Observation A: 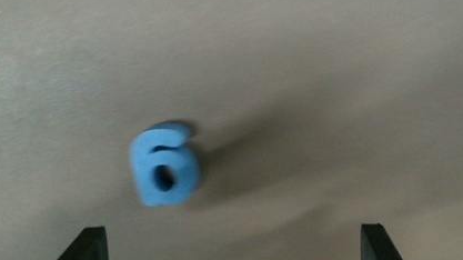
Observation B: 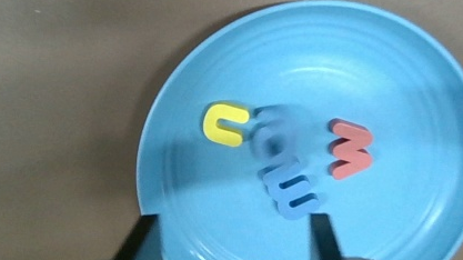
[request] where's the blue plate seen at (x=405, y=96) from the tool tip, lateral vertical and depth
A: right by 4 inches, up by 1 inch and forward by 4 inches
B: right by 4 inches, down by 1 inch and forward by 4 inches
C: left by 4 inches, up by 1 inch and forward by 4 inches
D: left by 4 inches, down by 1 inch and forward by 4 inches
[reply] A
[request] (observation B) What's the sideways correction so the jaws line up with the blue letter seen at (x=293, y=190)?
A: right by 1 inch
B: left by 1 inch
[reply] A
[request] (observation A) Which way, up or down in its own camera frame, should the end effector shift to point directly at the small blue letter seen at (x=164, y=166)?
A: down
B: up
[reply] B
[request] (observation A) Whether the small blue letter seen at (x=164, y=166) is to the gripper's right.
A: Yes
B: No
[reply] B
